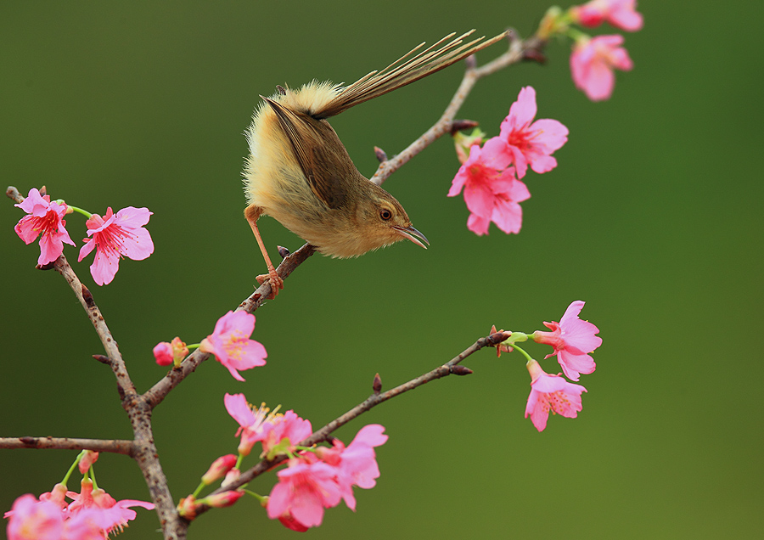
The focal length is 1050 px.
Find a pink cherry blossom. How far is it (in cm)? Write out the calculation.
Location: (491, 188)
Endpoints: (483, 145), (504, 232)
Size in pixels = sqrt((504 - 483)**2 + (232 - 145)**2) = 89 px
True size ~ 2.8 cm
Distance from the camera = focal length * true size / size in pixels = 1050 * 2.8 / 89 = 33.0 cm
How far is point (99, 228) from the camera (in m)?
0.326
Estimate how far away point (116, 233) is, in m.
0.335
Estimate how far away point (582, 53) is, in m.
0.252
